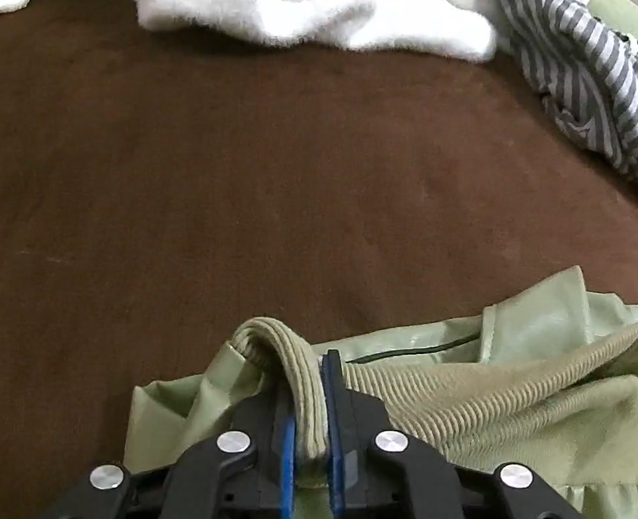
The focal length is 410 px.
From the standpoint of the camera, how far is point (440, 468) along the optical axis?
0.220ft

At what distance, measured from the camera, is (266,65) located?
28.2 cm

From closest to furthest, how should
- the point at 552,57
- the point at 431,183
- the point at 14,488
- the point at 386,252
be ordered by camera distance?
1. the point at 14,488
2. the point at 386,252
3. the point at 431,183
4. the point at 552,57

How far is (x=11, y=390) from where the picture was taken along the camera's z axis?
12.5 centimetres

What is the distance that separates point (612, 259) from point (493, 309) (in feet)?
0.616

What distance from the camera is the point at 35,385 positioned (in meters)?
0.130

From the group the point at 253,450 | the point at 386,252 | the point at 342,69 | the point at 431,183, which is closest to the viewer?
the point at 253,450

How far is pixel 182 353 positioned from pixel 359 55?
289 millimetres

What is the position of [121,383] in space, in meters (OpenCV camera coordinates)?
(-0.077, 0.049, 0.141)

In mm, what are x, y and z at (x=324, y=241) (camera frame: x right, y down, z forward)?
(3, -9, 204)

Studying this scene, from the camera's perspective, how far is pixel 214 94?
251 mm

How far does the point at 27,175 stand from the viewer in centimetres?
18.4

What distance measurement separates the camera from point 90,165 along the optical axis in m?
0.197

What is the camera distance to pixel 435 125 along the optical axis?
289 millimetres

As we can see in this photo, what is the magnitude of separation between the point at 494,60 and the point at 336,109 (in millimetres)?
265

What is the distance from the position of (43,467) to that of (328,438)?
117 mm

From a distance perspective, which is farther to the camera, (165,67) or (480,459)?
(165,67)

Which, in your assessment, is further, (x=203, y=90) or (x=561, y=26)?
(x=561, y=26)

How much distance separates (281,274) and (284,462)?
11.9 centimetres

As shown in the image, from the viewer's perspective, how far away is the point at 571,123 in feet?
1.118

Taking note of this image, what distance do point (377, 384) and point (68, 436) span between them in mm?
118

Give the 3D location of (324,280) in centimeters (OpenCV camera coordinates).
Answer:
(0.2, 1.0, 19.0)

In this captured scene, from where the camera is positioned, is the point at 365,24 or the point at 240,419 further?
the point at 365,24
